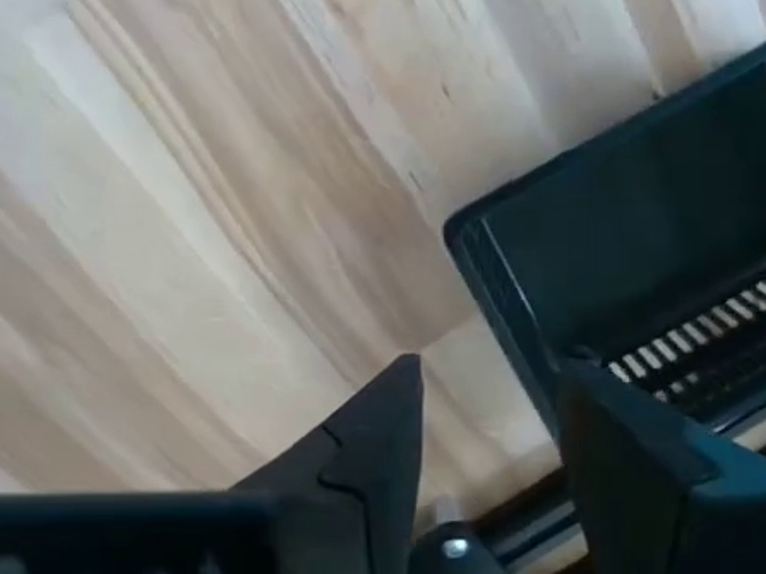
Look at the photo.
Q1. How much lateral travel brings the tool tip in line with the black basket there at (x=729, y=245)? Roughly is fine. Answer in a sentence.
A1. The arm's lateral step to align the jaws with the black basket there at (x=729, y=245) is 4 inches right.

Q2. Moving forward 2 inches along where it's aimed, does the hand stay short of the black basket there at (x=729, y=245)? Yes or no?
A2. yes

